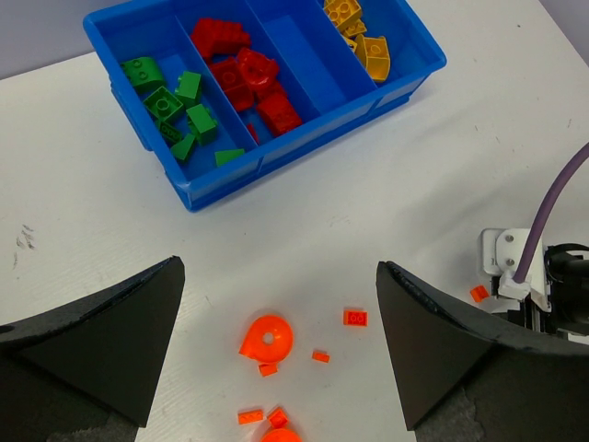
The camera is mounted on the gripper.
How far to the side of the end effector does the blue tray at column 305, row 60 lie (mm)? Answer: 16 to the right
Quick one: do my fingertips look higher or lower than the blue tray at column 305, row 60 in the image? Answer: lower
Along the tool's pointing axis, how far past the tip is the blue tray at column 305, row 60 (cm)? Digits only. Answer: 39
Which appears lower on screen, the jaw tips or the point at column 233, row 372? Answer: the point at column 233, row 372
